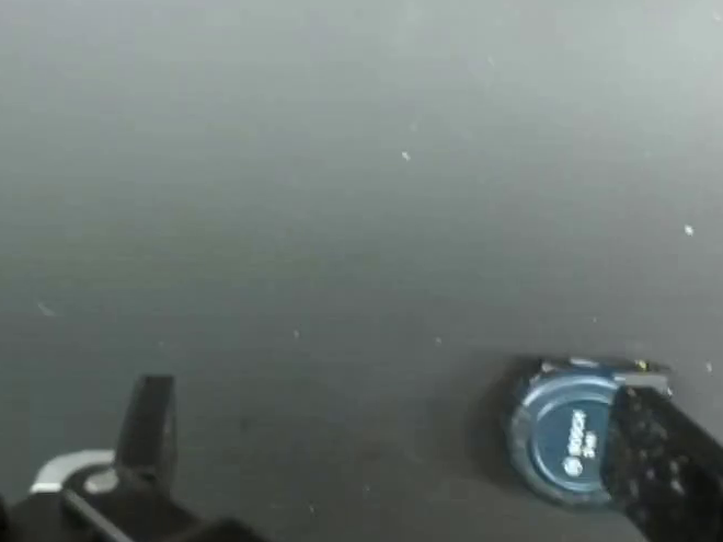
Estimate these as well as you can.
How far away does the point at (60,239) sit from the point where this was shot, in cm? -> roughly 38.7 centimetres
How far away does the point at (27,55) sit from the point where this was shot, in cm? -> roughly 38.1 centimetres
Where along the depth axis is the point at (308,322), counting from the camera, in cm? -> roughly 37.9 centimetres
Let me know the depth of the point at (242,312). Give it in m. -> roughly 0.382 metres
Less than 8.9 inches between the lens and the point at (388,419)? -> no
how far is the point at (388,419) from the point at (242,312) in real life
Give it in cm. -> roughly 8.6 centimetres
